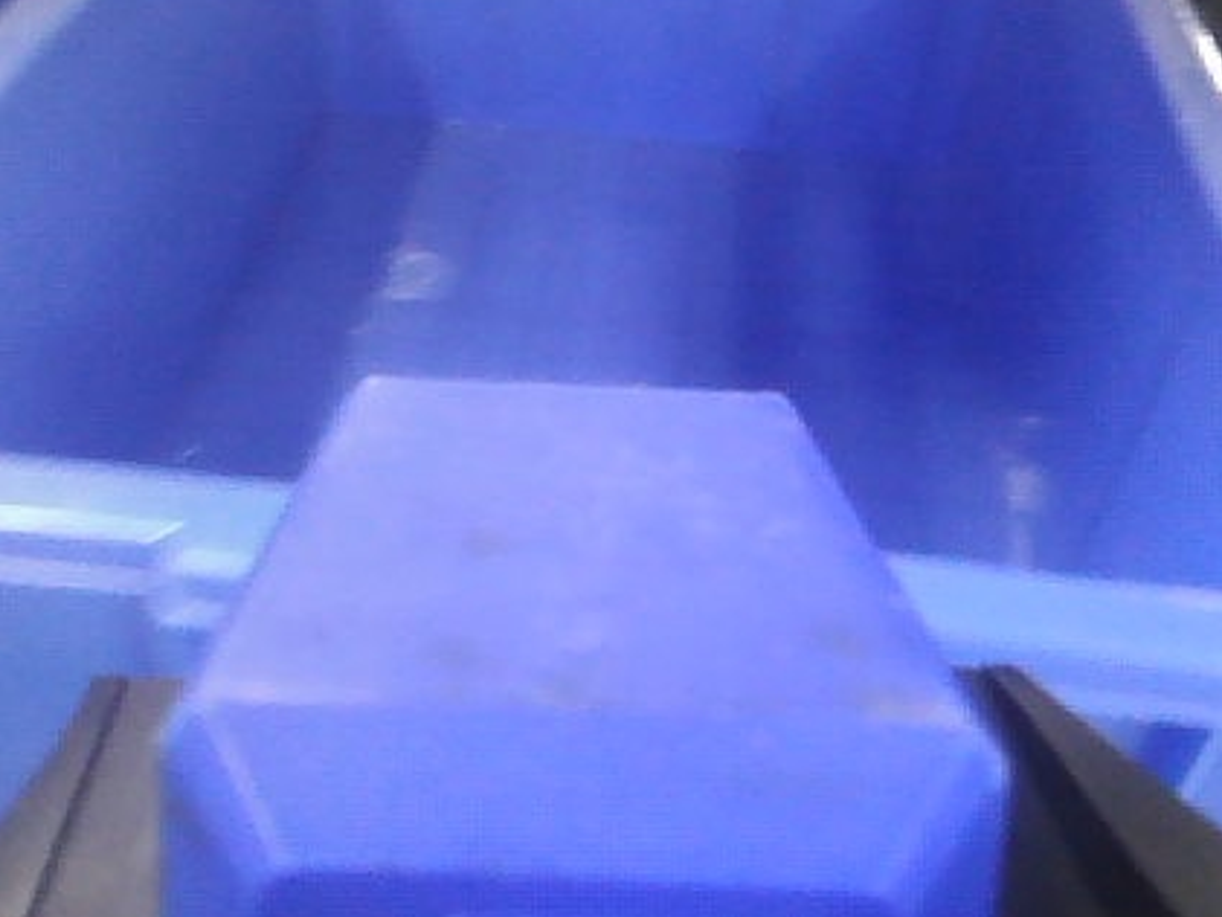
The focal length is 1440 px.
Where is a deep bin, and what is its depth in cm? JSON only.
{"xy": [448, 71], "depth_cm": 69.7}
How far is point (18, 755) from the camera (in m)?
0.320
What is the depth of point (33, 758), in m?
0.320
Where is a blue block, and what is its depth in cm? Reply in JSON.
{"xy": [590, 782], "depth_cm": 6.9}
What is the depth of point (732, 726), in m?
0.072
